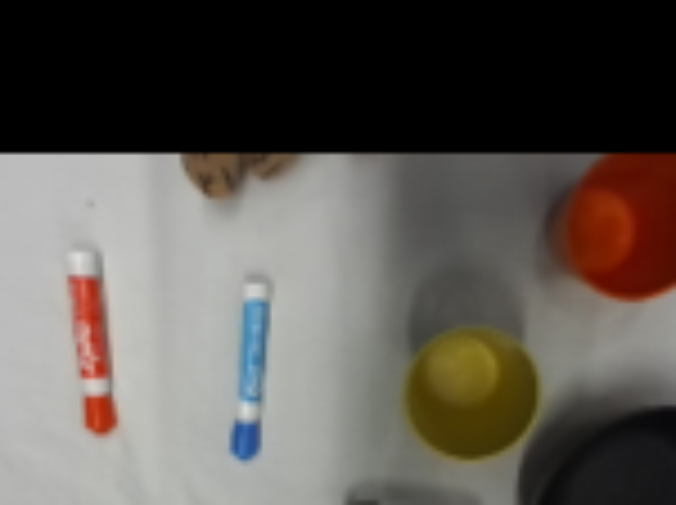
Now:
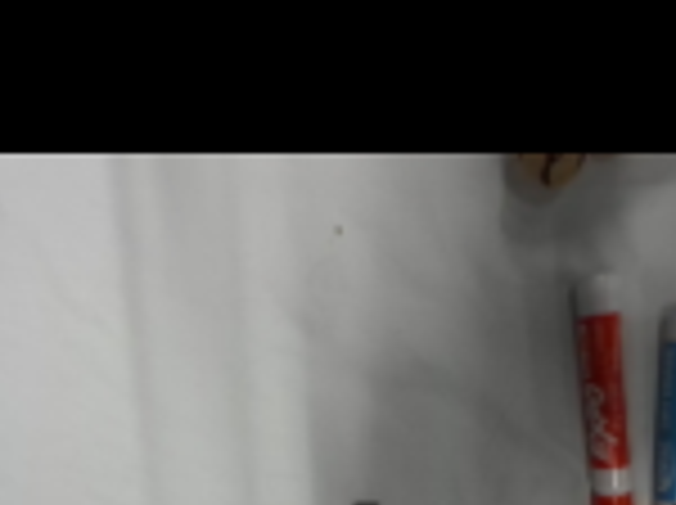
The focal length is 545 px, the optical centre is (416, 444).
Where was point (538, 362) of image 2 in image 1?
[228, 309]
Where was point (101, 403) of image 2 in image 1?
out of view
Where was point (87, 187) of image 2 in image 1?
out of view
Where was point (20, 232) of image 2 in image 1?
out of view
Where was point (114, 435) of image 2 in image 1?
out of view
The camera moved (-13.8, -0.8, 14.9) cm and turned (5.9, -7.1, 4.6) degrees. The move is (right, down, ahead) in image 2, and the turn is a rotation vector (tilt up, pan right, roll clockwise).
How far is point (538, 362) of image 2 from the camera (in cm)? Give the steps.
Match in image 1: (228, 309)
Lens distortion: small
Without the rotation = (228, 309) rotated by (-5.9, 7.1, -4.6) degrees = (296, 383)
Shift in x = 296 - 538 = -242 px
Pixels from centre = 296 - 416 = -120 px
Depth = (focal length * move right - pixels from centre * move ahead) / shift = (545 * (-13.8) - (-120) * 14.9) / (-242) = (-7521 - (-1788)) / (-242) = -5733 / (-242) = 23.7 cm
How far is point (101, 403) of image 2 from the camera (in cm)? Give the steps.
Match in image 1: out of view, so can't triangulate
Estimated depth ≈ 25.6 cm
